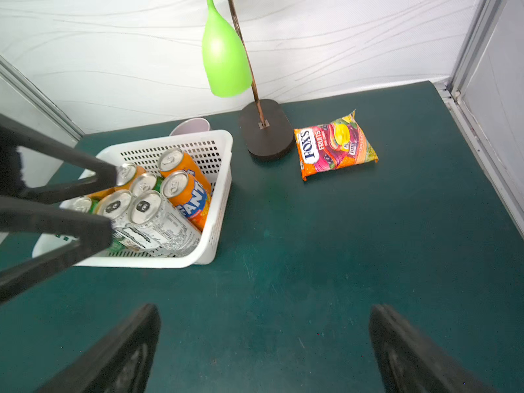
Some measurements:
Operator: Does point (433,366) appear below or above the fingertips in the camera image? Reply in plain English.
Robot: In the camera image, point (433,366) is below the fingertips.
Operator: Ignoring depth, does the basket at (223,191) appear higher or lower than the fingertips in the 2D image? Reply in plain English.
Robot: The basket at (223,191) is higher in the 2D image.
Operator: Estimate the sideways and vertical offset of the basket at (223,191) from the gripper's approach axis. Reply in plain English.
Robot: Aligning the claw with the basket at (223,191) in the gripper's frame takes 6 centimeters to the left and 8 centimeters down.
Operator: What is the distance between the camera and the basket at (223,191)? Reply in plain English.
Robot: Looks like 37 centimeters.
